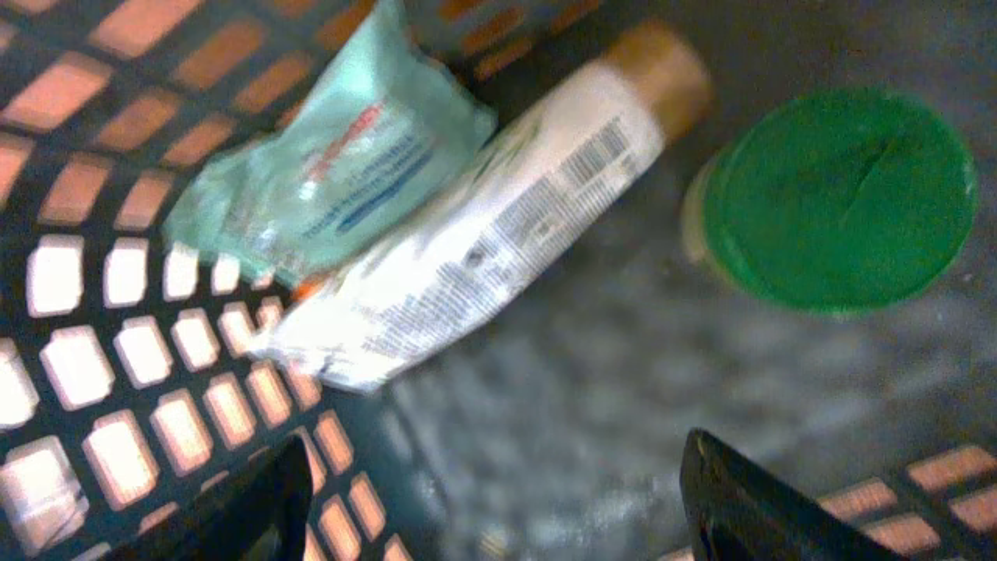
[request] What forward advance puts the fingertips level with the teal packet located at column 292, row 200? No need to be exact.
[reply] 11 cm
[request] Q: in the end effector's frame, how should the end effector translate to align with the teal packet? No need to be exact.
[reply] 8 cm to the left, then 2 cm up
